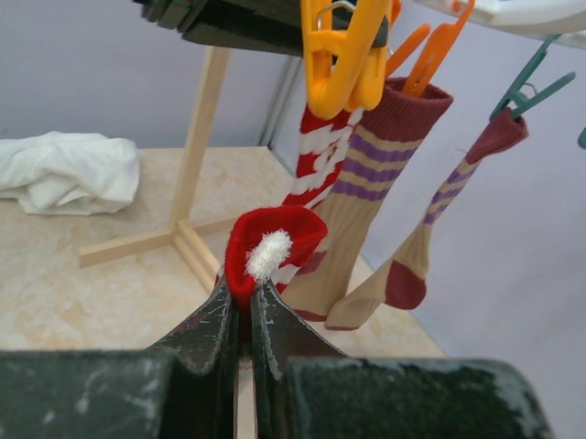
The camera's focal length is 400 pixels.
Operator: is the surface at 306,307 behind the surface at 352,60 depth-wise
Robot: yes
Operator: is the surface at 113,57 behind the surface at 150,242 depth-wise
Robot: yes
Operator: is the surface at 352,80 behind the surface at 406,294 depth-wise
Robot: no
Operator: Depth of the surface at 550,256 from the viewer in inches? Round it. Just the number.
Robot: 20
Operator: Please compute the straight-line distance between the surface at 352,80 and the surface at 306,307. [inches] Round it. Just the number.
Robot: 13
